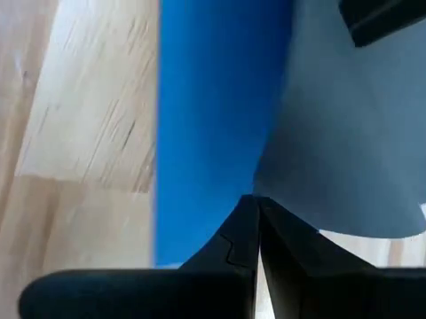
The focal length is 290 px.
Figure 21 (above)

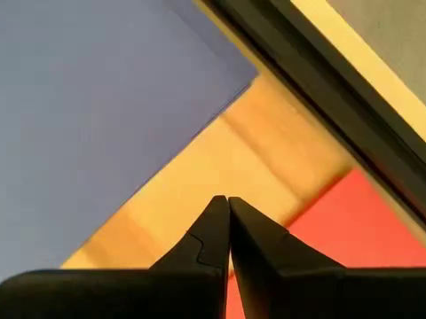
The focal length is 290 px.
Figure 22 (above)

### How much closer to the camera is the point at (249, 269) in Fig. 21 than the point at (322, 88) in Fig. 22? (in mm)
76 millimetres

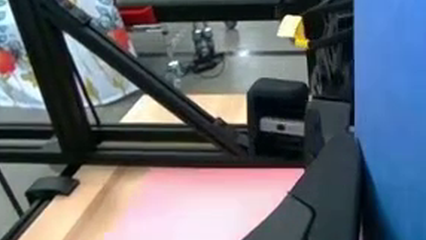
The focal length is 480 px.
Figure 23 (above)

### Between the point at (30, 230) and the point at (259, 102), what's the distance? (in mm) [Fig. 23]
377 millimetres

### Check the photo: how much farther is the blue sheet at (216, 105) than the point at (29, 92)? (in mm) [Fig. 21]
39 millimetres

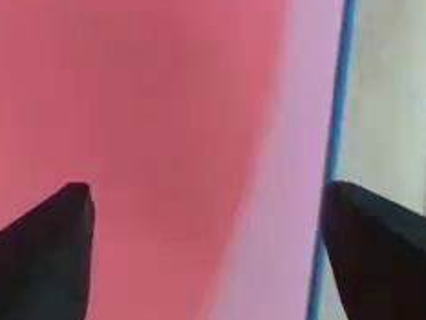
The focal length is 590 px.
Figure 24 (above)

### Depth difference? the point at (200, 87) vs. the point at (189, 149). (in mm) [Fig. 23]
1921 millimetres

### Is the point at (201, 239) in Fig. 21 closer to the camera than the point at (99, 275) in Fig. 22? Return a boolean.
false

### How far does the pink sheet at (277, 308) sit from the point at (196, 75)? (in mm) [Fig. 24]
78 millimetres

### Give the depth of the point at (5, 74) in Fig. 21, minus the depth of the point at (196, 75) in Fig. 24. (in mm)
-110 millimetres

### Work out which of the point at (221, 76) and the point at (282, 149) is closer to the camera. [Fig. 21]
the point at (221, 76)

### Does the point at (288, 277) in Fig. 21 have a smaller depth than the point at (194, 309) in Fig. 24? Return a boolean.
true

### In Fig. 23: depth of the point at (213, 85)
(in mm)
2564 millimetres

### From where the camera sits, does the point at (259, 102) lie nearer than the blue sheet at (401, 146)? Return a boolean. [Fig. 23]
false

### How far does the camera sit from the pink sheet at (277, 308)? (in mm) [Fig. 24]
187 millimetres

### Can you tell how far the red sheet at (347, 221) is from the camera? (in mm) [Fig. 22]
140 millimetres

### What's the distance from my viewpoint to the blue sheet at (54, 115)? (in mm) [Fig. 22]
133 millimetres

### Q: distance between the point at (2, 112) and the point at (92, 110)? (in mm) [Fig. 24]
30 millimetres

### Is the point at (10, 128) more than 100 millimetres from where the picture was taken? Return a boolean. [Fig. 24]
true

